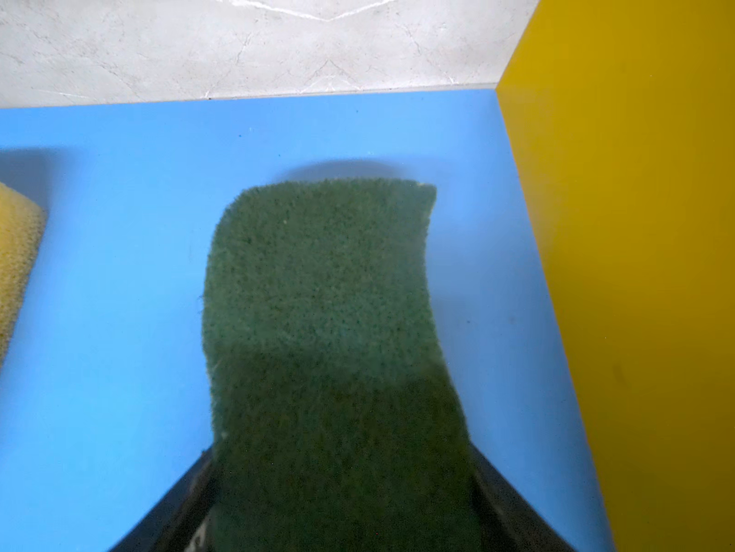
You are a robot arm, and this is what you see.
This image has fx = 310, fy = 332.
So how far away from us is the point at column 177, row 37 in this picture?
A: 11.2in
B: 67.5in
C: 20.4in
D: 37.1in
A
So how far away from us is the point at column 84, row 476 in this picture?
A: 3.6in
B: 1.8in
A
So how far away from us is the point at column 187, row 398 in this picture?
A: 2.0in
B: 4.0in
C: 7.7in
B
